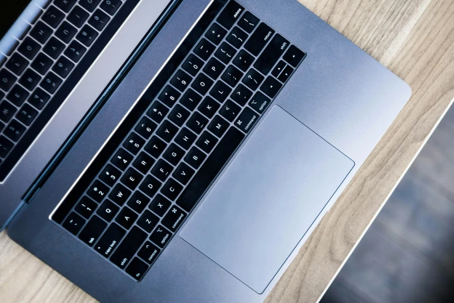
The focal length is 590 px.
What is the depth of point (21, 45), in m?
0.531
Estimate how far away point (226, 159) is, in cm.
57.5
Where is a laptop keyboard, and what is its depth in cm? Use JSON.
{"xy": [178, 136], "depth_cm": 56.5}
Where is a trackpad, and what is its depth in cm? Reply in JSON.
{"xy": [267, 199], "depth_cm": 58.1}
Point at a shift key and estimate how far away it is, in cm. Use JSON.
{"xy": [129, 247], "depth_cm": 56.5}
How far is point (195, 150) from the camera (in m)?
0.568
